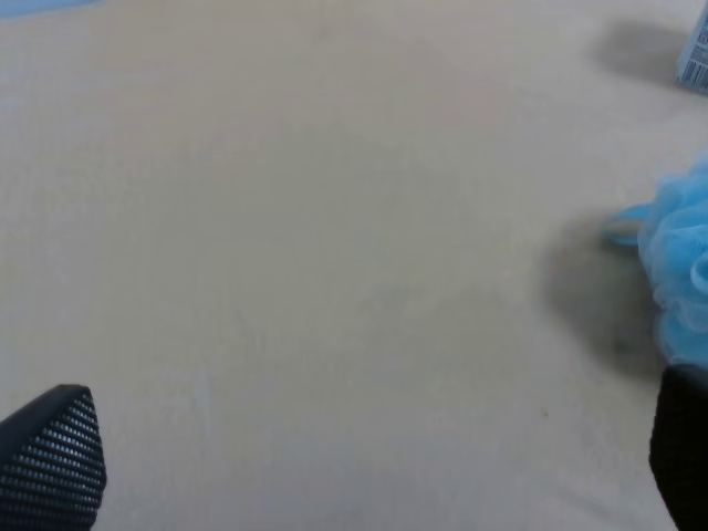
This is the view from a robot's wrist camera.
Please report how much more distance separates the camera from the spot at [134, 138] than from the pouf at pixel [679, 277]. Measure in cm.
14.9 centimetres.
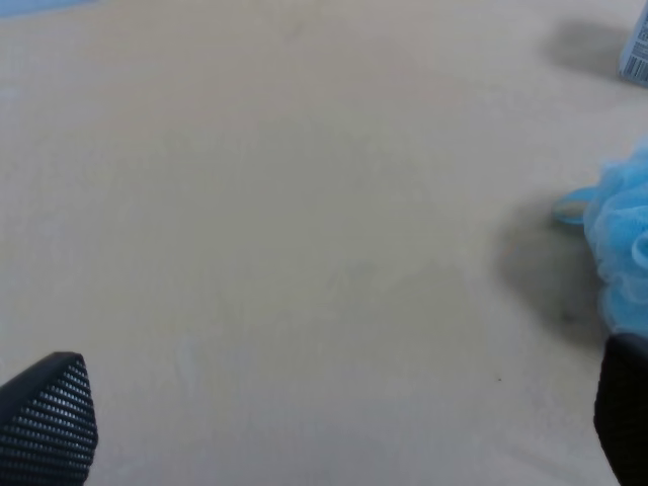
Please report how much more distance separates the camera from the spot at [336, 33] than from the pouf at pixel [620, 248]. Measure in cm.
20.4 centimetres.
